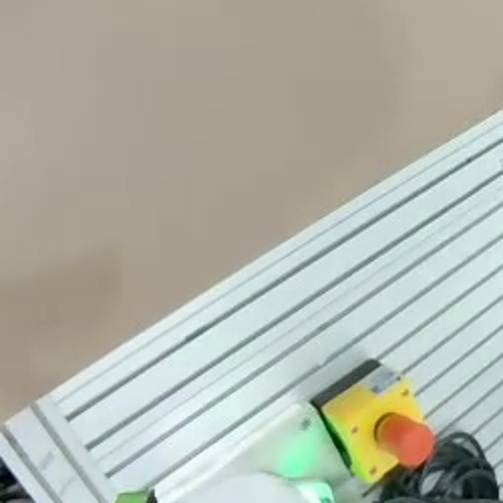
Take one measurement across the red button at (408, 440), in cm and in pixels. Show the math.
Actual size ≈ 5.1 cm
Opposite edges: (377, 425), (431, 452)
Size in pixels = √((431 - 377)² + (452 - 425)²) = 60 px
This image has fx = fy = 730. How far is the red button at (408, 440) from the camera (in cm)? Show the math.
Distance = focal length × actual size / size in pixels = 730 × 5.1 / 60 = 62.0 cm
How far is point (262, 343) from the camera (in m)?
0.615
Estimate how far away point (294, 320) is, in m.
0.628
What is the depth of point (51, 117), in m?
0.356
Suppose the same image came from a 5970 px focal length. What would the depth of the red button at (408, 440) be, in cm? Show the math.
Distance = focal length × actual size / size in pixels = 5970 × 5.1 / 60 = 507.4 cm
